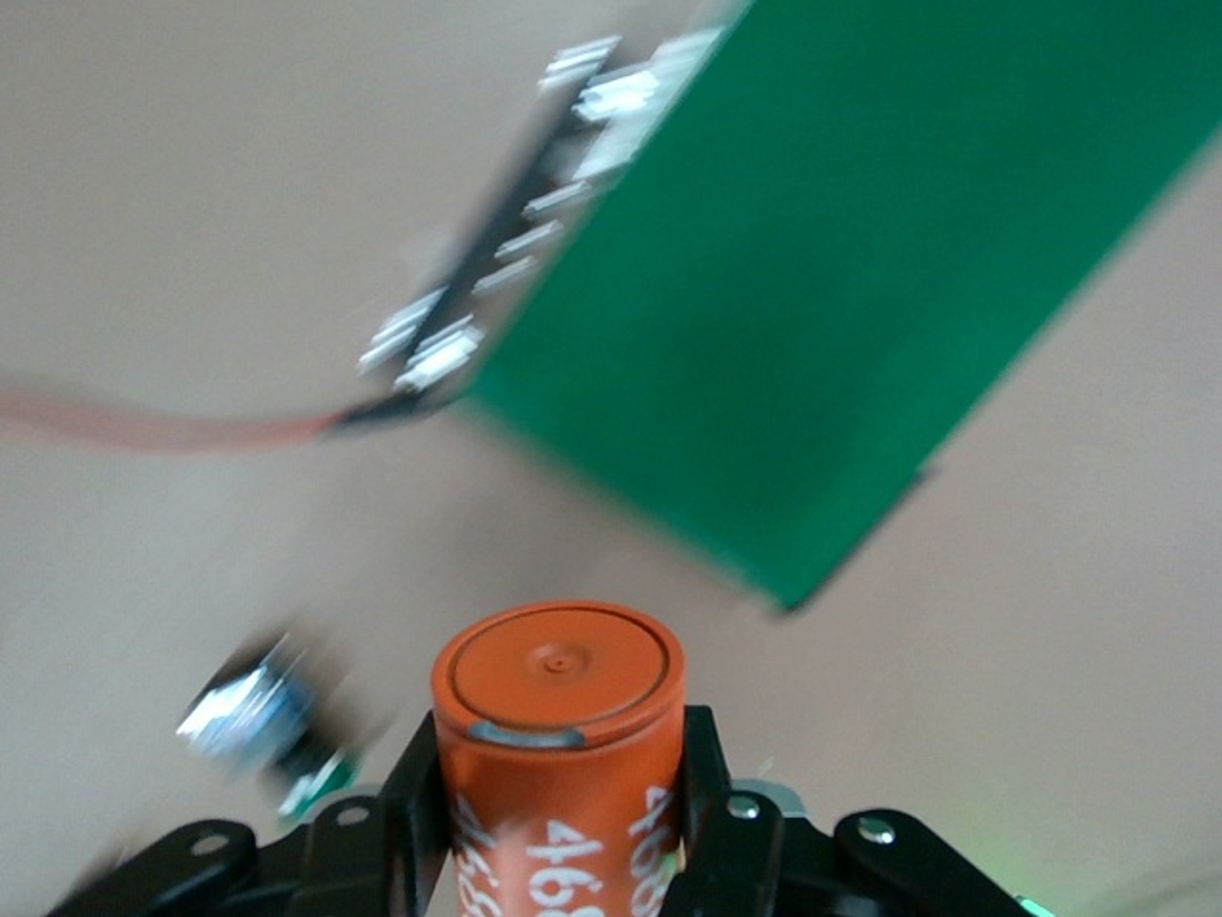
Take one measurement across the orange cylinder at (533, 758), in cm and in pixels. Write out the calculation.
Real size ≈ 4.1 cm
Opposite edges: (442, 758), (680, 758)
Apparent size = 680 − 442 = 238 px
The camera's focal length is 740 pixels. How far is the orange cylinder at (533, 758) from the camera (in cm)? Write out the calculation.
Depth = focal length × real size / apparent size = 740 × 4.1 / 238 = 12.7 cm
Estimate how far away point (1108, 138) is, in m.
0.226
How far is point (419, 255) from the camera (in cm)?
29.1
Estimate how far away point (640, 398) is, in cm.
25.0
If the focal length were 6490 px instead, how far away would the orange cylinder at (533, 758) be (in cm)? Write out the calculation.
Depth = focal length × real size / apparent size = 6490 × 4.1 / 238 = 111.8 cm
